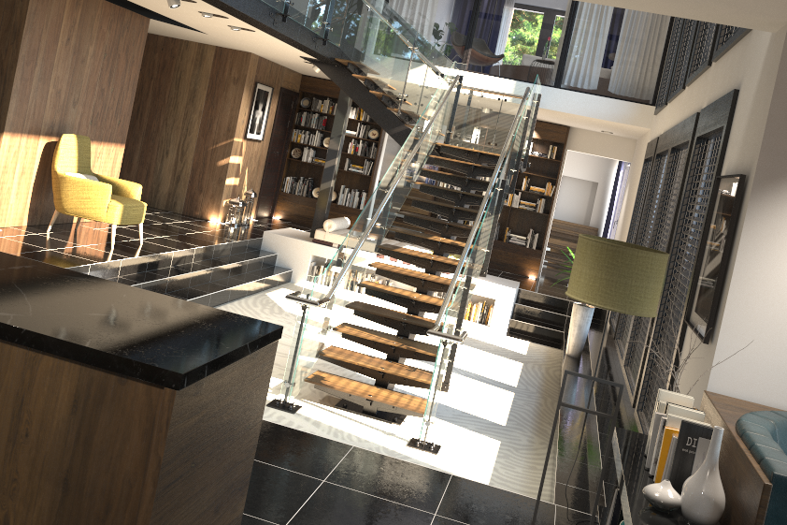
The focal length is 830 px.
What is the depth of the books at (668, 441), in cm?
352.6
